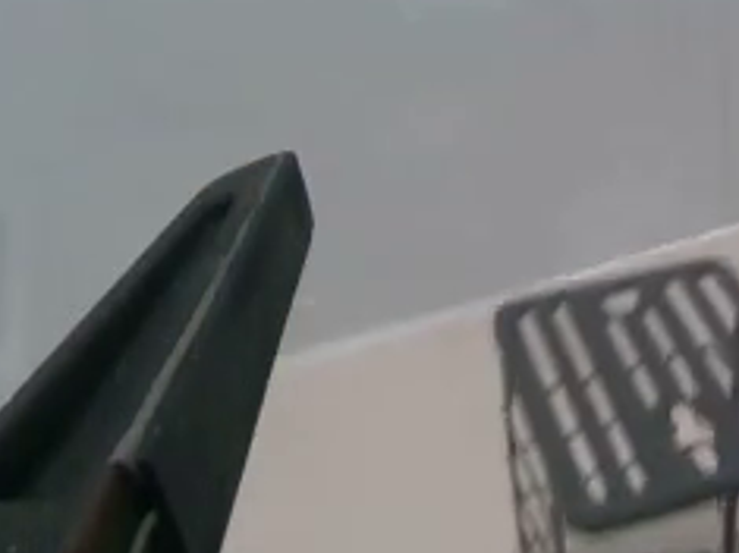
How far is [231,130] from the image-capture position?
0.781 metres

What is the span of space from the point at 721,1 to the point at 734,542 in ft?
1.575

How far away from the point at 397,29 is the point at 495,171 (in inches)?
5.79

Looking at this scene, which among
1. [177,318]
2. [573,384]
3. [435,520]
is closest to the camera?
[177,318]

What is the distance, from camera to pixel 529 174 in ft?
2.826

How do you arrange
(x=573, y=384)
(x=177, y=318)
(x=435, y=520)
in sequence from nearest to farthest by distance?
(x=177, y=318), (x=573, y=384), (x=435, y=520)

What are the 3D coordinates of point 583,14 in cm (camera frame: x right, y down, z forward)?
(16.9, -21.1, 80.6)

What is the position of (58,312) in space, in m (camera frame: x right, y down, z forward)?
(-0.216, 0.024, 0.810)

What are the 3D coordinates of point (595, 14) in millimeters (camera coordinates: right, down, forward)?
(180, -212, 808)

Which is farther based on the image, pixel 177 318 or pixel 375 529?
pixel 375 529

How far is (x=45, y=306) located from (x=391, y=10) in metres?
0.325

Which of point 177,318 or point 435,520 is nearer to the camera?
point 177,318

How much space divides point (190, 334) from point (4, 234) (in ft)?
2.328

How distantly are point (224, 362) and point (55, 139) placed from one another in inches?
26.79

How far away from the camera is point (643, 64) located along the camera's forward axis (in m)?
0.840

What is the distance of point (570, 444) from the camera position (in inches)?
15.27

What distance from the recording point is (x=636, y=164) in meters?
0.886

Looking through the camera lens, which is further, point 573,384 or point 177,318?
point 573,384

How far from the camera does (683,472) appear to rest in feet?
1.201

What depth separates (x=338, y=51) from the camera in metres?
0.772

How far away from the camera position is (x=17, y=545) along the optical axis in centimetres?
8.3

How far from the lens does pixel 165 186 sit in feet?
2.582

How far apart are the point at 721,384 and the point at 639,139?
0.517 meters
